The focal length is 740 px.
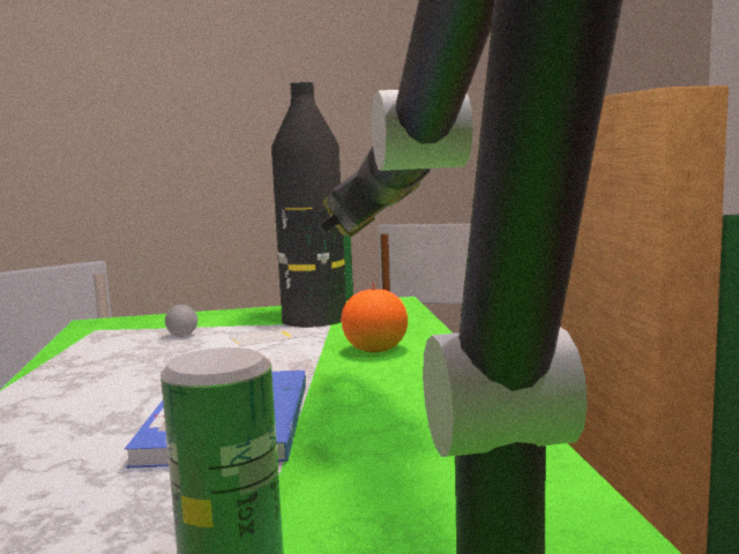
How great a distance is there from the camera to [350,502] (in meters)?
0.494

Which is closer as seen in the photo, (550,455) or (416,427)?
(550,455)

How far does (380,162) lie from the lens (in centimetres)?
49.2

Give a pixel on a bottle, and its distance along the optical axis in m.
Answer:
(301, 215), 0.937 m

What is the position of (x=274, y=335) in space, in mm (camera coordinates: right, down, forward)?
(-119, 73, 929)

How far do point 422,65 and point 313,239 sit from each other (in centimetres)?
55.6

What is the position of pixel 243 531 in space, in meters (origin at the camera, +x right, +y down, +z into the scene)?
(-0.060, 0.121, 0.353)

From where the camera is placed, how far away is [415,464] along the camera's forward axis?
0.548m

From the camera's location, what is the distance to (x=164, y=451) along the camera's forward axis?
1.842 ft

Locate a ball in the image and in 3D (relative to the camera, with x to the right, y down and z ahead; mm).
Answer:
(181, 320), at (-232, 54, 921)

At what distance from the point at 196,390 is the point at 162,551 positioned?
6.35 inches

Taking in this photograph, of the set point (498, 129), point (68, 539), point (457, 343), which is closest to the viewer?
point (498, 129)

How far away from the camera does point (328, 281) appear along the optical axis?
959 millimetres

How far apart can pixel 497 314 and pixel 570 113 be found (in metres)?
0.081

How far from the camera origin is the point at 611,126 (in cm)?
195.1

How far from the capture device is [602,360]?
2.096m

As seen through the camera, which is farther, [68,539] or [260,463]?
[68,539]

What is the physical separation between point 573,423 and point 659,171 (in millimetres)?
1574

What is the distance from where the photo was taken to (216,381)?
0.339m

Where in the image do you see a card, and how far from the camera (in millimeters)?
(267, 336), 925 millimeters
